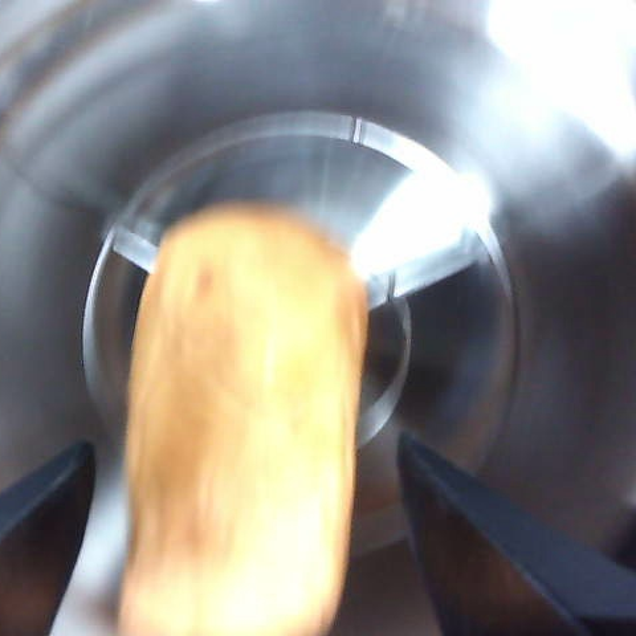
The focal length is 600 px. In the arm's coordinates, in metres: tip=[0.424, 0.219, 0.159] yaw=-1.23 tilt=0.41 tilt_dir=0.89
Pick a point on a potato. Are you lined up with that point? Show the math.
Potato: at (248, 424)
Going straight down, the gripper lands at: (249, 459)
Gap right in the image: about 0.003 m
Gap up in the image: about 0.011 m
Image right, in the arm's axes = (cos(yaw), sin(yaw)) = (cos(-1.23), sin(-1.23)) = (0.334, -0.942)
Image up, in the arm's axes = (-sin(yaw), cos(yaw)) = (0.942, 0.334)
Move = gap right * image right + gap up * image up = 0.003 * (0.334, -0.942) + 0.011 * (0.942, 0.334) = (0.011, 0.001) m
New position = tip + move = (0.424, 0.219) + (0.011, 0.001) = (0.435, 0.220) m
Length of the move = sqrt(0.011^2 + 0.001^2) = 0.011 m
Lined up (within 0.02 m)? 0.011 < 0.02, so yes
